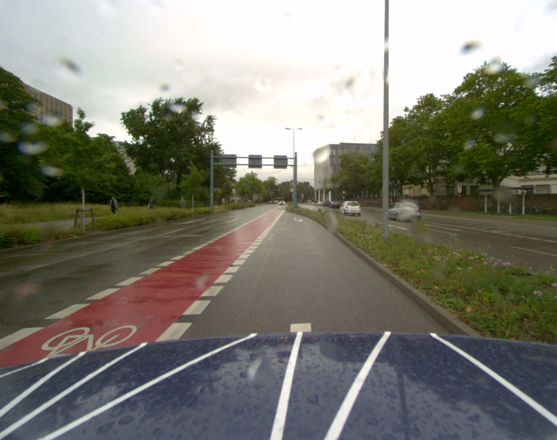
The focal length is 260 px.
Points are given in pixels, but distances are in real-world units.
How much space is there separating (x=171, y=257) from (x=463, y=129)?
32.7 metres

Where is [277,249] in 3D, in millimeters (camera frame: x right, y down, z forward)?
(39, 980, 9087)

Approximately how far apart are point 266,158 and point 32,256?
85.2 ft

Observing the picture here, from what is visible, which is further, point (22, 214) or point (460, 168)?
point (460, 168)

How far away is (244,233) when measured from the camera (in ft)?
44.9

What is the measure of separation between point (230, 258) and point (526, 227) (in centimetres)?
1857

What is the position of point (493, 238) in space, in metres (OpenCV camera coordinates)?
(9.65, 0.85, 10.88)

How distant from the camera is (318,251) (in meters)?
8.38

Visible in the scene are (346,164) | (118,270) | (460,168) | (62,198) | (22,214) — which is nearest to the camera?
(118,270)

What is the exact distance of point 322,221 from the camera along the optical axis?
16.7 meters

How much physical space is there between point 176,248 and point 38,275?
3.81 m

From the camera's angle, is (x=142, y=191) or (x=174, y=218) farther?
(x=142, y=191)

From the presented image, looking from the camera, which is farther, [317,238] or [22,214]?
[22,214]

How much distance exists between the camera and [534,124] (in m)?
21.1

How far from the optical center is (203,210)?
28901 mm

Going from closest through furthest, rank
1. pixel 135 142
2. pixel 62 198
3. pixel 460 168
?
1. pixel 460 168
2. pixel 62 198
3. pixel 135 142

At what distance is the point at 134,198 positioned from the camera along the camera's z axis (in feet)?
111

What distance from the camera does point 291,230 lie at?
46.9ft

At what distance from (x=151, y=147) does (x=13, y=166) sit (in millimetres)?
21169

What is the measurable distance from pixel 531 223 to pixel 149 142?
51141 mm

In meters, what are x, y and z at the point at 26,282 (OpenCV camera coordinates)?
(-5.41, 1.33, 6.26)

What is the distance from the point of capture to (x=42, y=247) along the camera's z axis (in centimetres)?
1068

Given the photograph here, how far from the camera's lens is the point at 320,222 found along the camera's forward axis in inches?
677
